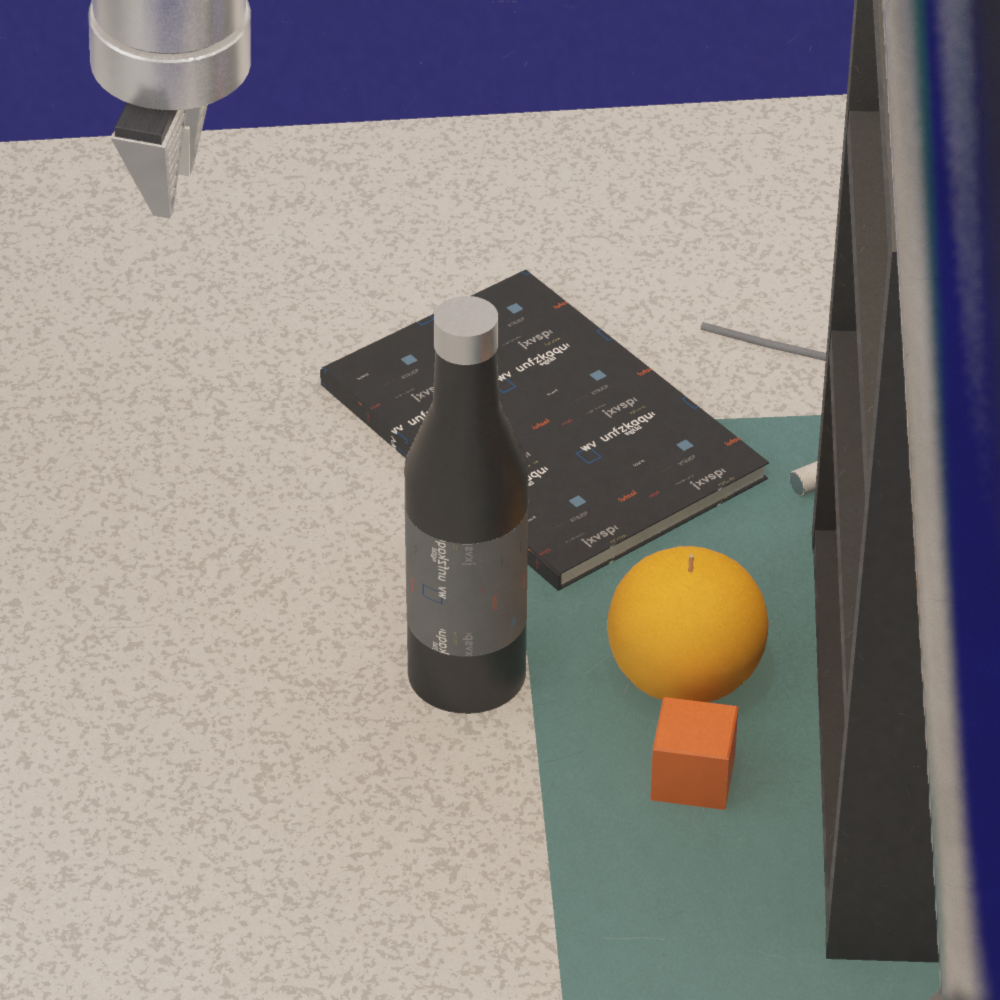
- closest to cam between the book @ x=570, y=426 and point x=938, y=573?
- Point x=938, y=573.
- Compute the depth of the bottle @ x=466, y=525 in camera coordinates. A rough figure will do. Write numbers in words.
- One hundred seventy-eight centimetres.
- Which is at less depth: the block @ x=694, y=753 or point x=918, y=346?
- Point x=918, y=346.
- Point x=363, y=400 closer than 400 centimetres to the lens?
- Yes.
